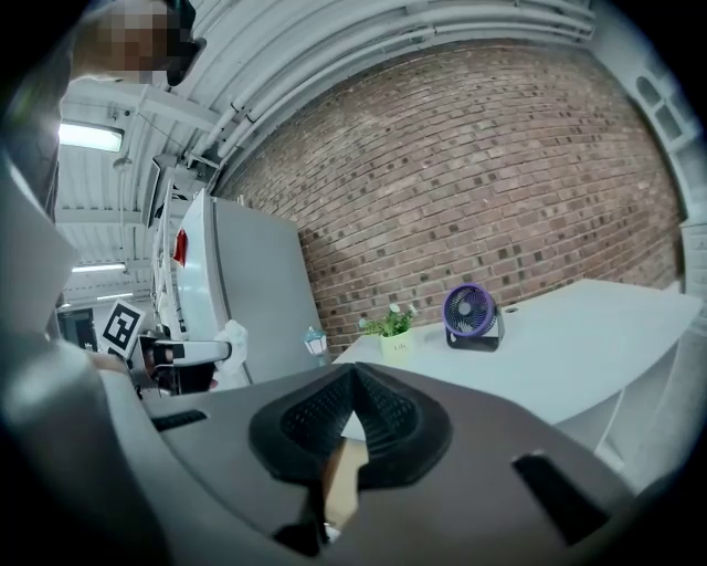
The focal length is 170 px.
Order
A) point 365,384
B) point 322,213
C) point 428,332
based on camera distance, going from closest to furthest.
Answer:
point 365,384, point 428,332, point 322,213

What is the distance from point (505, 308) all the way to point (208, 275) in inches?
44.53

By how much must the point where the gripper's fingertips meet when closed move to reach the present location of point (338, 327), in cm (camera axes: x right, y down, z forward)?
(-9.0, 22.1, 85.0)

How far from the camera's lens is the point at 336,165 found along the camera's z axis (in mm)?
868

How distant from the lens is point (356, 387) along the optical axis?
9.9 centimetres

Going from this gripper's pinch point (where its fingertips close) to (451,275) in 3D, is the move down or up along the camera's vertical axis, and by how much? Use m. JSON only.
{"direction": "up", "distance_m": 0.078}

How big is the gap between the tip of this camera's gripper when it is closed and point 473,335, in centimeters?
42.5

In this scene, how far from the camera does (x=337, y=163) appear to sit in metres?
0.86

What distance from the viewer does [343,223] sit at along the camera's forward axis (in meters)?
0.89

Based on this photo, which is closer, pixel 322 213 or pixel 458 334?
pixel 458 334

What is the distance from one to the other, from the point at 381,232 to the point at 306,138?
91.3 cm

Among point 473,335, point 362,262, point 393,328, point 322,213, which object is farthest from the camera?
point 322,213

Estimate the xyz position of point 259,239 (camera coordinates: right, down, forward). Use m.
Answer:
(-0.427, -0.187, 0.670)

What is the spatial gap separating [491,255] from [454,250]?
16.9 centimetres

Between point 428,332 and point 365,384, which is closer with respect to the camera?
point 365,384

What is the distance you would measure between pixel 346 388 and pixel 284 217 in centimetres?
119.6

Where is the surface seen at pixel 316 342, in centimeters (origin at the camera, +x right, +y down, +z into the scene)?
(-11.3, 17.9, 46.7)

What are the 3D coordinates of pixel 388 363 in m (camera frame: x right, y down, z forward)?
(0.109, 0.268, 0.508)

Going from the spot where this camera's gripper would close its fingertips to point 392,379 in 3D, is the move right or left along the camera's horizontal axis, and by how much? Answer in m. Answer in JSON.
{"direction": "right", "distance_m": 0.027}

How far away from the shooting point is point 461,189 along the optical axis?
0.63 meters

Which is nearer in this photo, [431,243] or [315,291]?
[431,243]

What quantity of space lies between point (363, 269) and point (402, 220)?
311mm

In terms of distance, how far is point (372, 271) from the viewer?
84.2 centimetres

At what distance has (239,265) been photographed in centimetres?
55.3

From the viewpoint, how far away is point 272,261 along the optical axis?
71.6 cm

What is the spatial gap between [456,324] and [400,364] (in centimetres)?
20.9

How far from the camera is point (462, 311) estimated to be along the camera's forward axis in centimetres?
41.6
